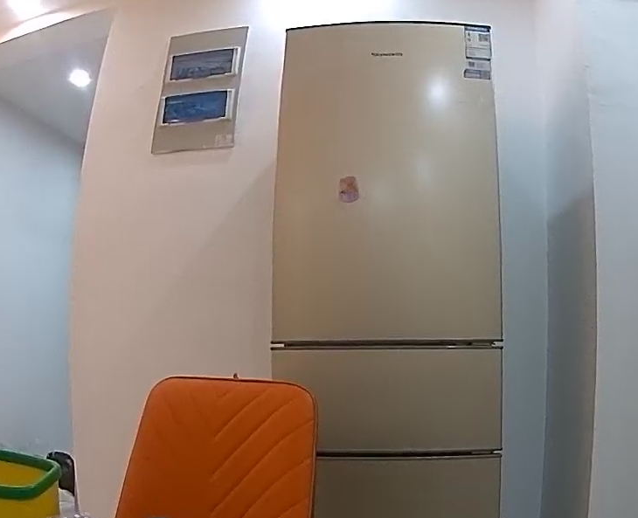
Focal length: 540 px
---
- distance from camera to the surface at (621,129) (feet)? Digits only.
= 4
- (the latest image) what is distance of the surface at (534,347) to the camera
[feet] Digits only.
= 5
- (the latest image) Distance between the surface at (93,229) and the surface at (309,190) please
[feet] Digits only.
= 3
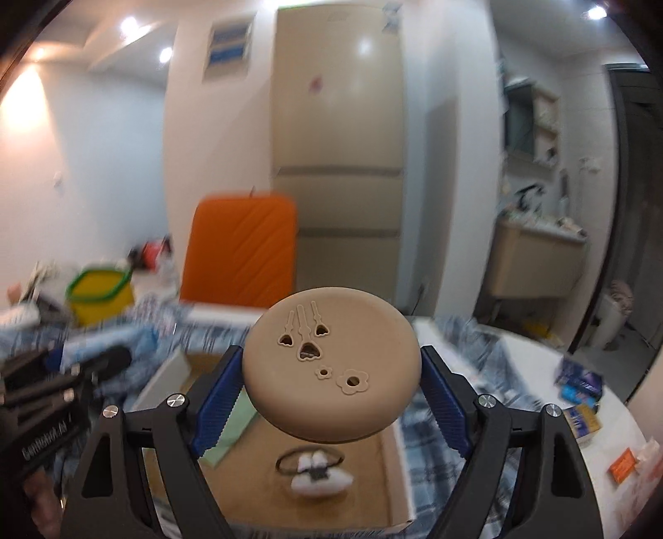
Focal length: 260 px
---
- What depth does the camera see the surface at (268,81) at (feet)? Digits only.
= 4
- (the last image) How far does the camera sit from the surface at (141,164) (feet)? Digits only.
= 7
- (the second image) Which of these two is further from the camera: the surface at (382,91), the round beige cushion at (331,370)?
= surface at (382,91)
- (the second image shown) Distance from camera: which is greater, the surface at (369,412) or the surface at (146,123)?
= surface at (146,123)
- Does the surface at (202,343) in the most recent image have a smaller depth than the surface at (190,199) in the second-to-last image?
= Yes.
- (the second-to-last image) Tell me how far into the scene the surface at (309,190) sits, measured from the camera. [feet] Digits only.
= 4
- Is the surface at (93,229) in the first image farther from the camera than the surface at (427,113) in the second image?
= Yes.
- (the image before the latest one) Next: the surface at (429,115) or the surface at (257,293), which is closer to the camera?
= surface at (429,115)
